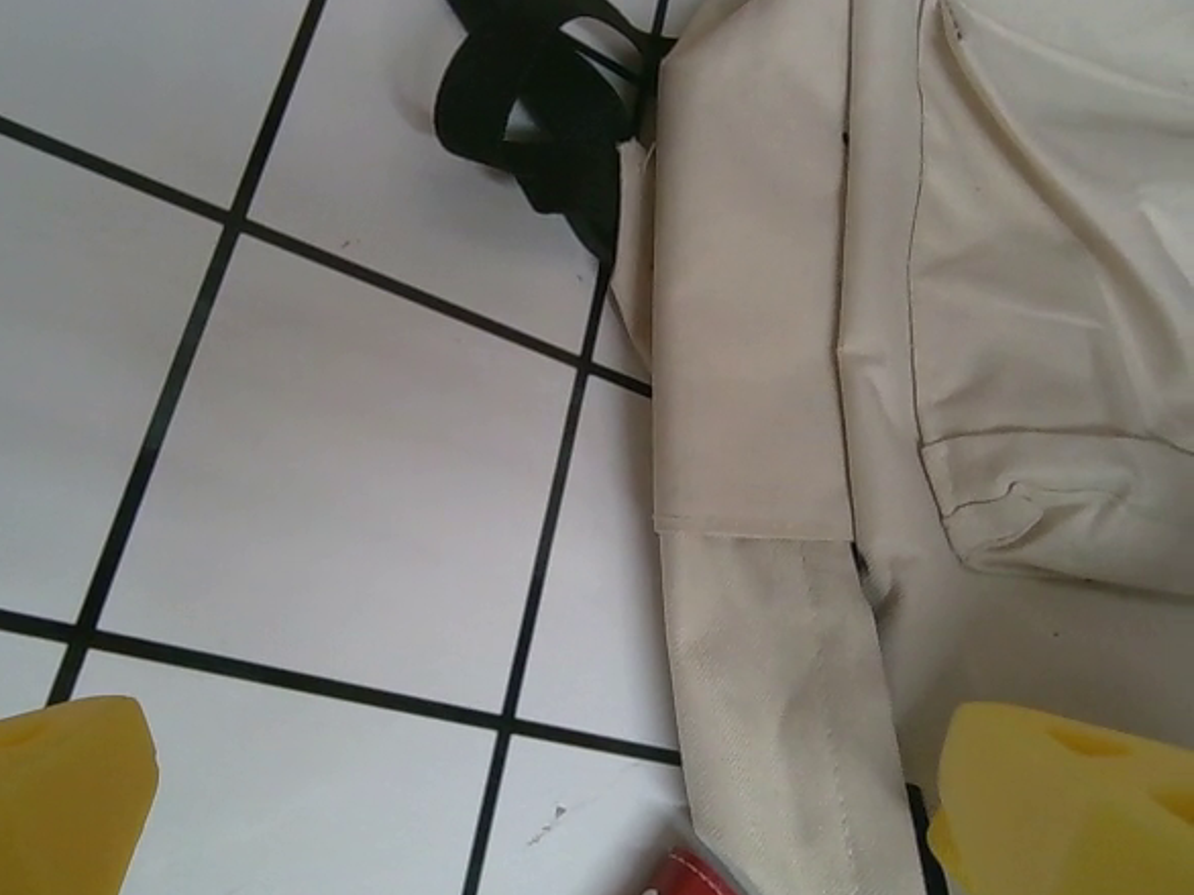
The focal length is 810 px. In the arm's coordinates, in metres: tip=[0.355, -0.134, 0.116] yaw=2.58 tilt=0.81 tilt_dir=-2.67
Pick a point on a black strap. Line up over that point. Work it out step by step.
Black strap: at (532, 74)
Going straight down, the gripper lands at: (327, 679)
Offset right in the image ≈ 0.046 m
Offset up in the image ≈ 0.166 m
Image right, in the arm's axes = (cos(yaw), sin(yaw)) = (cos(2.58), sin(2.58)) = (-0.846, 0.533)
Image up, in the arm's axes = (-sin(yaw), cos(yaw)) = (-0.533, -0.846)
Move = offset right · image right + offset up · image up = 0.046 · (-0.846, 0.533) + 0.166 · (-0.533, -0.846) = (-0.127, -0.116) m
New position = tip + move = (0.355, -0.134) + (-0.127, -0.116) = (0.228, -0.250) m
Length of the move = √((-0.127)² + (-0.116)²) = 0.172 m
Already lined up (within 0.02 m)? 0.172 ≥ 0.02, so no
